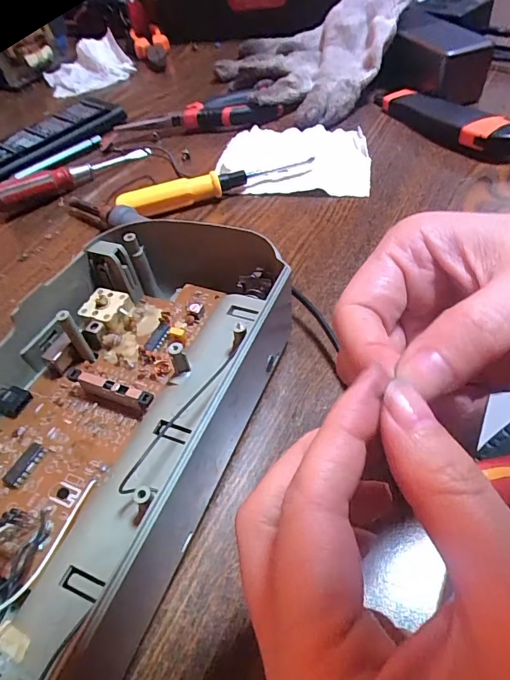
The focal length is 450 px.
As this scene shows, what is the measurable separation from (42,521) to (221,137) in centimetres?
37.0

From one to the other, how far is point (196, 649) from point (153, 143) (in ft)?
1.353

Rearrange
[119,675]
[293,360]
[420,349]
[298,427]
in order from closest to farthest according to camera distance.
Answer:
[420,349] < [119,675] < [298,427] < [293,360]

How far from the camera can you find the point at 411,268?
145mm

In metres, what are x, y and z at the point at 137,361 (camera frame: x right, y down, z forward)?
(-0.060, 0.011, 0.230)

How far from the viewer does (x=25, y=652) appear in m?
0.136

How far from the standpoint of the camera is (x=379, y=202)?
1.115ft

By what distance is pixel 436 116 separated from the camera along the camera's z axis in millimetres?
388

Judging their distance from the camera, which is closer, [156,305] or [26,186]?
[156,305]

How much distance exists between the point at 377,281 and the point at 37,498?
0.160 meters

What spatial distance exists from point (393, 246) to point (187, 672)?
6.56 inches

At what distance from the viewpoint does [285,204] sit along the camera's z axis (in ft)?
1.147

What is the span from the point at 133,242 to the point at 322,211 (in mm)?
156

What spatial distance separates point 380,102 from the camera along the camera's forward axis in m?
0.441

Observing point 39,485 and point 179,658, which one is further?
point 39,485

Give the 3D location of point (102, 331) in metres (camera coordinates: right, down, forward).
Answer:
(-0.079, -0.004, 0.234)

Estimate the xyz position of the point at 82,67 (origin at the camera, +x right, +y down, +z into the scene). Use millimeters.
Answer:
(-218, -344, 568)

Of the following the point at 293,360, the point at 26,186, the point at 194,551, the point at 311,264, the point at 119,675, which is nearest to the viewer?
the point at 119,675

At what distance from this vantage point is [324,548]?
0.089m

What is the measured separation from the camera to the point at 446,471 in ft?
0.306

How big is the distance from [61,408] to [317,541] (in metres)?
0.163

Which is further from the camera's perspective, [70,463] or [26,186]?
[26,186]

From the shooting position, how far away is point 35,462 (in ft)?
0.641
